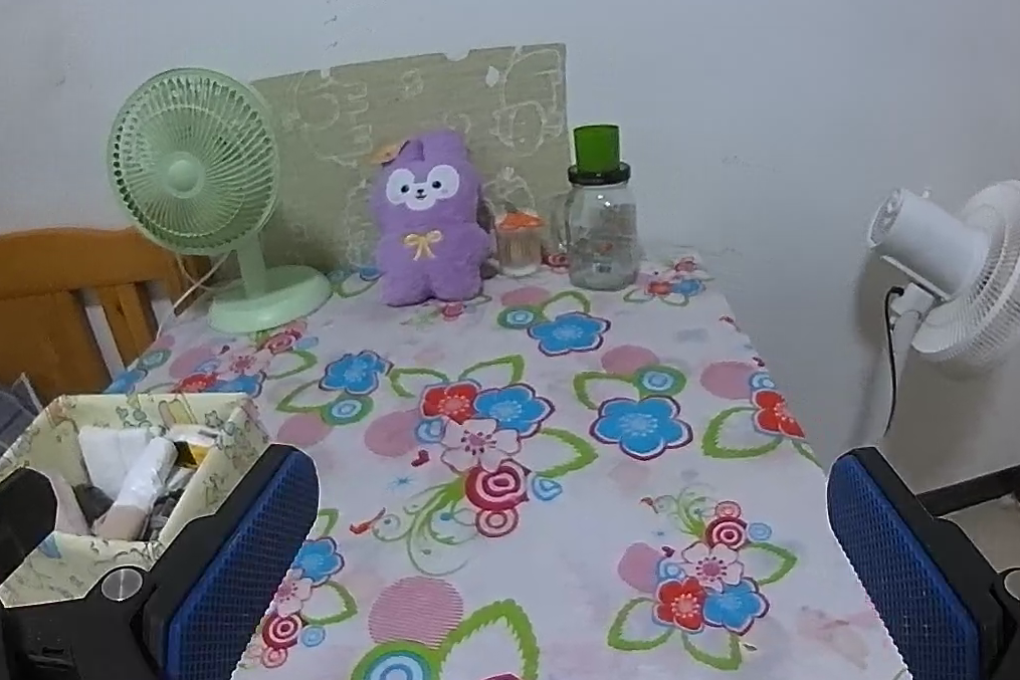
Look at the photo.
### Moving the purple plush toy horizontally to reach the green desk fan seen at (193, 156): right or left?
left

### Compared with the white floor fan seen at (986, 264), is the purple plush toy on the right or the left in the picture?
left

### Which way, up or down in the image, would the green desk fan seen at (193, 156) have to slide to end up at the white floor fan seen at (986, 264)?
down

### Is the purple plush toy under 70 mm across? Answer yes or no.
no

